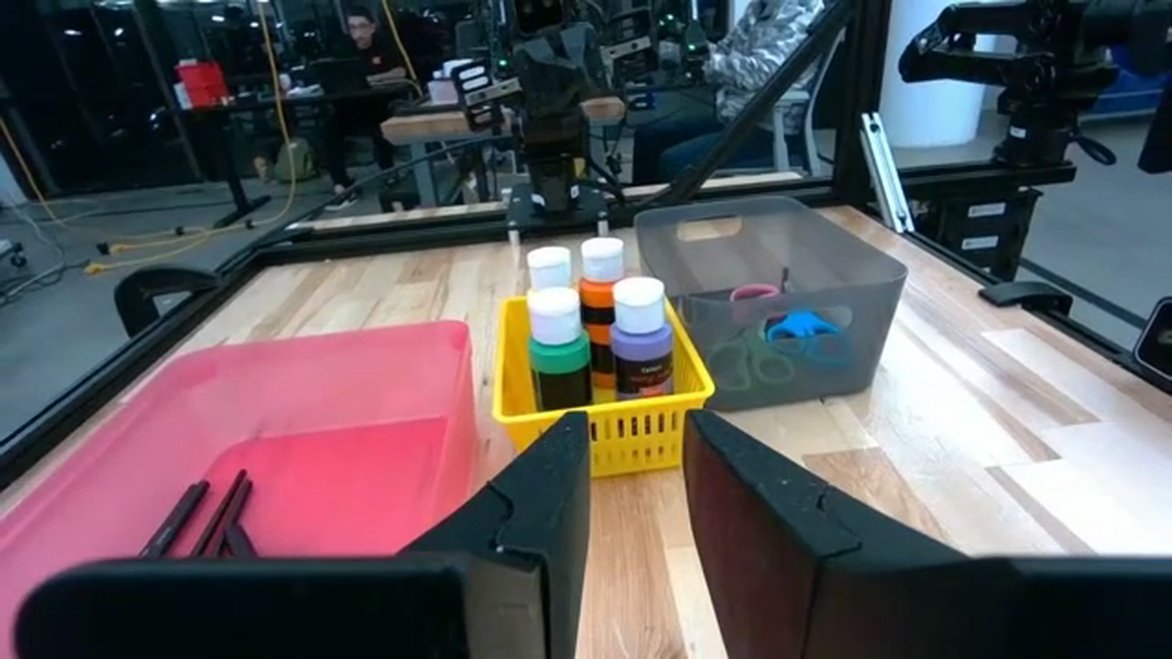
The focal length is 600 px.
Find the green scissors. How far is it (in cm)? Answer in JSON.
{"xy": [746, 365], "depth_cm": 36.0}
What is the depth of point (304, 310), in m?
0.590
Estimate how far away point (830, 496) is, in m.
0.071
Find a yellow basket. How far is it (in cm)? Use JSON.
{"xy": [636, 427], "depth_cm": 31.1}
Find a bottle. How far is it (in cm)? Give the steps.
Location: (641, 337)
Edge pixels: (612, 337), (672, 337)
Apparent size = 672 - 612 = 60 px
Physical size ≈ 3.2 cm
Distance = focal length · physical size / apparent size = 600 · 3.2 / 60 = 32.0 cm
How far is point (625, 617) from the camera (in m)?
0.256
